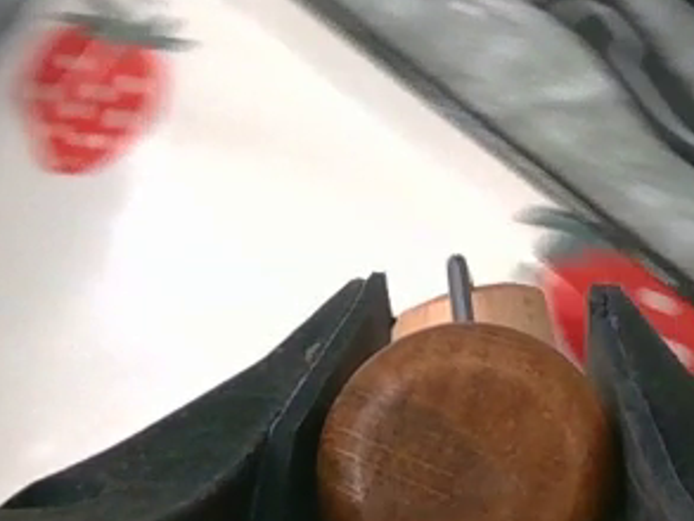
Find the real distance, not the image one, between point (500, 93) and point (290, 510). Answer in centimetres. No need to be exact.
about 25 cm
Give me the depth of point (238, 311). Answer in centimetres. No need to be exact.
about 33 cm
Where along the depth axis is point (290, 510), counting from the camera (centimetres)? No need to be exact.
about 9 cm
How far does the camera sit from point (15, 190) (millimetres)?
about 363 mm
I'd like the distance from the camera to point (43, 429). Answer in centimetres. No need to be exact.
about 35 cm
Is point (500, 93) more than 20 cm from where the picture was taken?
yes
